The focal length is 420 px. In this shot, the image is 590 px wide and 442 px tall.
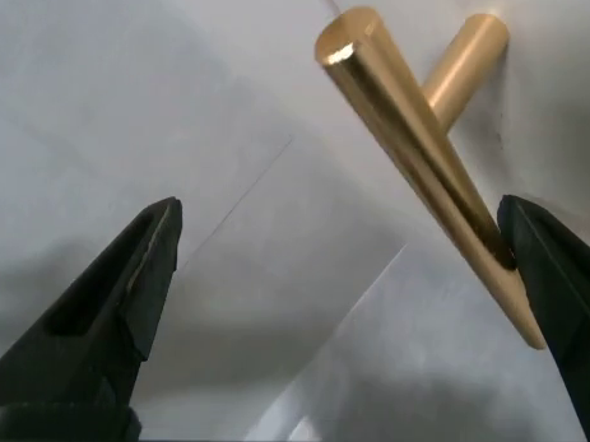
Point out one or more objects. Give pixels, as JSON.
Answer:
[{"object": "polished round brass bar handle", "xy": [433, 172]}]

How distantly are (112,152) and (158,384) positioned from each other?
0.42 metres

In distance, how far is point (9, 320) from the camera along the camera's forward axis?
0.56m

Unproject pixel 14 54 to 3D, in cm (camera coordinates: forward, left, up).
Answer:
(42.4, 27.7, 16.5)

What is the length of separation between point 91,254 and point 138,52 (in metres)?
0.26

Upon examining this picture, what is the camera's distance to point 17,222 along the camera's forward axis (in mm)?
495

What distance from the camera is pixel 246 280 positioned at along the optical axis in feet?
2.22

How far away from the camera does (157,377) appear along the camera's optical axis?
71.1cm

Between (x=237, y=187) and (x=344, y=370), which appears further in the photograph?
(x=344, y=370)

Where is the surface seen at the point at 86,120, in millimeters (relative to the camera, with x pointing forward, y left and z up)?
(476, 232, 112)

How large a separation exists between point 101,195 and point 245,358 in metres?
0.41

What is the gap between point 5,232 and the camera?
1.626 ft

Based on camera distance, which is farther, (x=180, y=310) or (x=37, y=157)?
(x=180, y=310)

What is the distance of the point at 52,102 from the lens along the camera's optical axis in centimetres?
45.6

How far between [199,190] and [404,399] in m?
0.53

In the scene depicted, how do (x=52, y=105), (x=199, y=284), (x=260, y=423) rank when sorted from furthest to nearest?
1. (x=260, y=423)
2. (x=199, y=284)
3. (x=52, y=105)

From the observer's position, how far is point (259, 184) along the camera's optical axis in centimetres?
60.5

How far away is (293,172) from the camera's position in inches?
24.43
